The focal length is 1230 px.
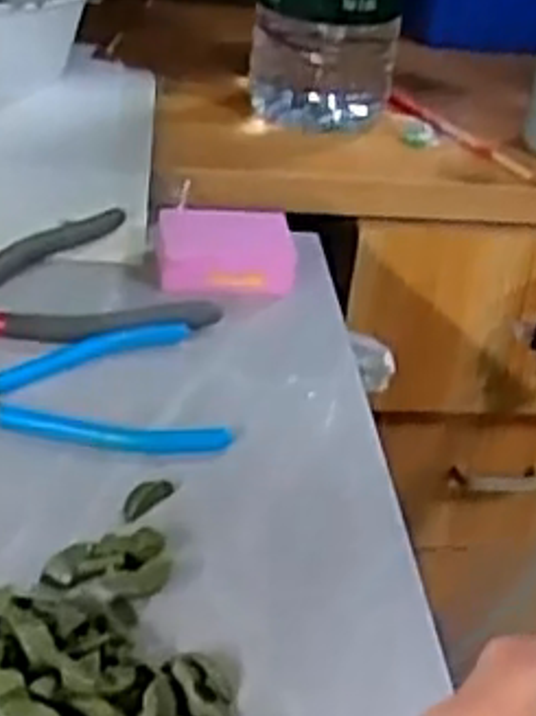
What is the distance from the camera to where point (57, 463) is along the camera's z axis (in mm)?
541

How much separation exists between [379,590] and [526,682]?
0.877 feet

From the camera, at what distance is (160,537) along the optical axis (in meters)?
0.49

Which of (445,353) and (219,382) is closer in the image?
(219,382)

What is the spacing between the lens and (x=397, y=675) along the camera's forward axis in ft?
1.54

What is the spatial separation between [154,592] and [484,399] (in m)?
0.48

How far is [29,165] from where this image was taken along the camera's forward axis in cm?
74.2

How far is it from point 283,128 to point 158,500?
416mm

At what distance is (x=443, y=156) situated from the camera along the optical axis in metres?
0.85

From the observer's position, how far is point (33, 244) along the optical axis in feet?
2.22

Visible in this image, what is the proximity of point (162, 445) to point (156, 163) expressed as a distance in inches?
12.23

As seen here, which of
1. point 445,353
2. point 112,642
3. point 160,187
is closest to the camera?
point 112,642

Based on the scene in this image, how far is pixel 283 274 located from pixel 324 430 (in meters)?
0.14

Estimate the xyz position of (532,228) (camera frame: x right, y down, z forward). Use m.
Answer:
(0.181, -0.089, 0.840)

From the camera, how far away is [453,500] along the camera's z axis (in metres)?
0.98

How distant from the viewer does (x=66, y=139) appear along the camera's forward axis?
2.567ft

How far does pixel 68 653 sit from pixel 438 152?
1.725 feet

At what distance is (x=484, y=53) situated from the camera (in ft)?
3.50

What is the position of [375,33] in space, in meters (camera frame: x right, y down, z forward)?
(0.074, -0.225, 0.844)

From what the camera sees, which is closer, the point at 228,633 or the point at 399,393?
the point at 228,633

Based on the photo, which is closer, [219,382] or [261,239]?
[219,382]

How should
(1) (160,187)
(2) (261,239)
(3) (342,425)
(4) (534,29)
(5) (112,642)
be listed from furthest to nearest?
(4) (534,29) > (1) (160,187) > (2) (261,239) > (3) (342,425) > (5) (112,642)

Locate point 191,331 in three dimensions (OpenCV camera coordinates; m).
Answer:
(-0.040, -0.014, 0.636)
